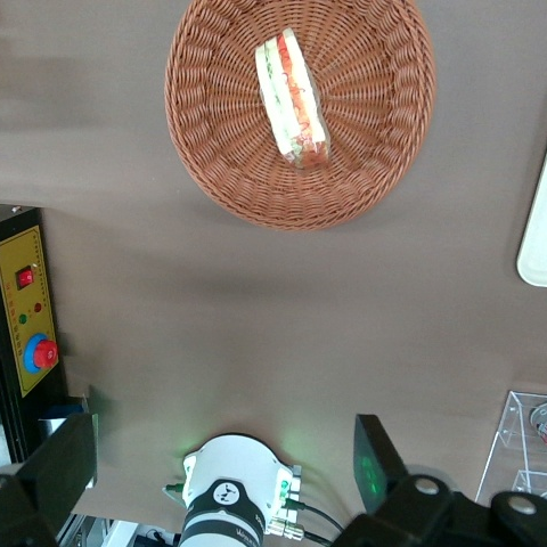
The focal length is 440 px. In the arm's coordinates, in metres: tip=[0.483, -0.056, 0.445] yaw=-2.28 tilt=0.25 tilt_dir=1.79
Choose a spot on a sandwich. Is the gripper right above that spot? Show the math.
Sandwich: at (294, 100)
Spot straight below the gripper: (298, 203)
Error right in the image ~ -0.001 m
Error up in the image ~ 0.118 m
Image right, in the arm's axes = (cos(yaw), sin(yaw)) = (cos(-2.28), sin(-2.28)) = (-0.651, -0.759)
Image up, in the arm's axes = (-sin(yaw), cos(yaw)) = (0.759, -0.651)
Move = error right * image right + error up * image up = -0.001 * (-0.651, -0.759) + 0.118 * (0.759, -0.651) = (0.090, -0.076) m
New position = tip + move = (0.483, -0.056) + (0.090, -0.076) = (0.573, -0.132) m
Distance to move = sqrt(0.090**2 + (-0.076)**2) = 0.118 m
Lined up (within 0.02 m)? 0.118 >= 0.02, so no
